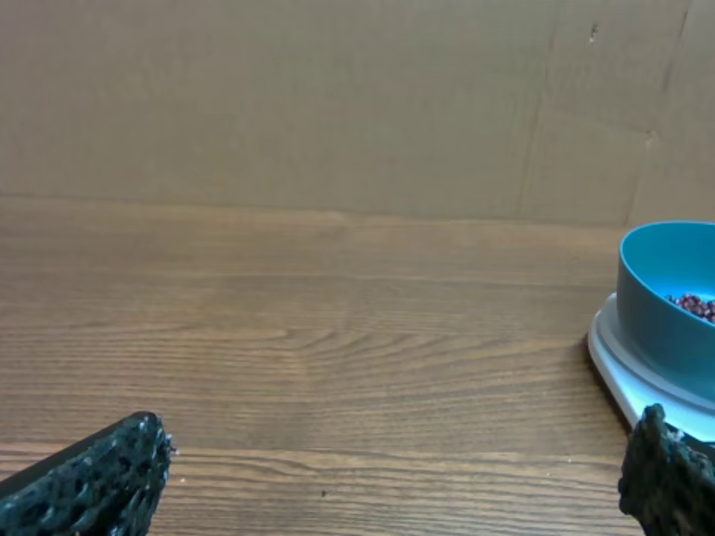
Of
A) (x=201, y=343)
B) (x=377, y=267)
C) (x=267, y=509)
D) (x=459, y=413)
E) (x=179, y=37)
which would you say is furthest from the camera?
(x=179, y=37)

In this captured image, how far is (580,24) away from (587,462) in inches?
17.92

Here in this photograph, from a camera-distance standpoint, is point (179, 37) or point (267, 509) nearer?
point (267, 509)

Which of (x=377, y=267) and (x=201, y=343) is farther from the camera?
(x=377, y=267)

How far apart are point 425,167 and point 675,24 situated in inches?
12.44

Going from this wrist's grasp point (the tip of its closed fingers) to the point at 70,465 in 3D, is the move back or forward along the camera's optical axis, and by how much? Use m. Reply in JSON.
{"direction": "back", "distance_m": 0.021}

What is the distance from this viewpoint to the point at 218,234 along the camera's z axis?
1.822 feet

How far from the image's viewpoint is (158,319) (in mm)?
413

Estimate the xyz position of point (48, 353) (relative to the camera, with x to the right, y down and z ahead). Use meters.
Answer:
(-0.226, 0.063, 0.376)

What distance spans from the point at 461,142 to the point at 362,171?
12.5cm

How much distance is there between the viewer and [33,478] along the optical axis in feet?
0.23

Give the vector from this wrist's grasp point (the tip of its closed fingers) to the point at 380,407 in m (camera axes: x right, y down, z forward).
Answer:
(0.008, 0.061, 0.234)

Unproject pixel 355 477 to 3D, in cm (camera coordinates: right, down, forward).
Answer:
(-0.1, 12.2, 28.1)

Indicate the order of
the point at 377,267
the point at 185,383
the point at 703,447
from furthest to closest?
the point at 377,267 > the point at 185,383 > the point at 703,447

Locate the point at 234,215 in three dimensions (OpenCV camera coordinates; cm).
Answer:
(-14.7, -6.4, 60.1)

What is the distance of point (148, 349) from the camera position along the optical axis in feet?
1.25

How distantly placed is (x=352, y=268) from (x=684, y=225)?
297 mm

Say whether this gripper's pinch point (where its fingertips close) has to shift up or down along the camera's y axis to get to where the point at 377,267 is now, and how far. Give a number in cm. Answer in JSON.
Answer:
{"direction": "up", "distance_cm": 3.5}

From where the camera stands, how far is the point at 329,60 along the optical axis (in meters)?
0.54

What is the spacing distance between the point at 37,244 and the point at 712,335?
59.4cm

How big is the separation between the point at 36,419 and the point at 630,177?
2.095 feet

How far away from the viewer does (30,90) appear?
1.901 ft

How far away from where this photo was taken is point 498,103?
549 mm

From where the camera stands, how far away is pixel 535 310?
431 millimetres

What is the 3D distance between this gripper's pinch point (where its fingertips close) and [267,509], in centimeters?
20.3

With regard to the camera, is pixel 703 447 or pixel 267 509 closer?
pixel 703 447

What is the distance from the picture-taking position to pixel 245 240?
0.54 metres
